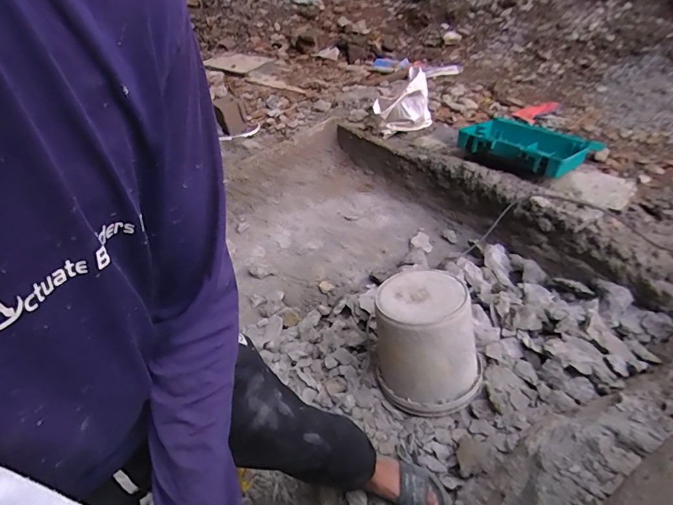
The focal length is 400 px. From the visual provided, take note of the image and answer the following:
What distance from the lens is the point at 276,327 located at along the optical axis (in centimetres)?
151.6

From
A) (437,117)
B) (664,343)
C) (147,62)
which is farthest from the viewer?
(437,117)

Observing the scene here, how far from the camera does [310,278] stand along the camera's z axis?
5.863 ft

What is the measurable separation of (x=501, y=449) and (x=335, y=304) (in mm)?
799

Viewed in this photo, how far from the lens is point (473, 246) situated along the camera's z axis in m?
1.757

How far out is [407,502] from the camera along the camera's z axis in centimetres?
98.0

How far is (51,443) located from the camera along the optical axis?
27.4cm

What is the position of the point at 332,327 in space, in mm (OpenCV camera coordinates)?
(-16, 286, 1511)

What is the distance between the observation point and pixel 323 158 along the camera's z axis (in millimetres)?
2429

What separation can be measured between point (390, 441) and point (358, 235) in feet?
3.531

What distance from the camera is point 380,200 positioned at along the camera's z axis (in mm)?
2164

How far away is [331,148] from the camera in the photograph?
8.070 ft

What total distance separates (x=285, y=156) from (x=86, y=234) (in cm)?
201.2

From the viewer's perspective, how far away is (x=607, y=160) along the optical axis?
1.992m

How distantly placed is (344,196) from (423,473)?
1507 millimetres

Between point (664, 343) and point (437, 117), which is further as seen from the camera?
point (437, 117)

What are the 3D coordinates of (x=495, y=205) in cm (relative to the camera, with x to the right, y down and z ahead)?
(68.6, -20.5, 172.3)

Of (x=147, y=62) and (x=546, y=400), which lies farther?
(x=546, y=400)

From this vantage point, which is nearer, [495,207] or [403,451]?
[403,451]

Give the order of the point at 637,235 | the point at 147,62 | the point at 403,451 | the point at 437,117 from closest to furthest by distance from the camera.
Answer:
the point at 147,62, the point at 403,451, the point at 637,235, the point at 437,117

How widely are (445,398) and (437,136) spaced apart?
1.520m

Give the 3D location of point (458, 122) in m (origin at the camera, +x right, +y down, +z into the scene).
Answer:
(0.789, -0.839, 2.569)

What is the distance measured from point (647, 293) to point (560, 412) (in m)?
0.531
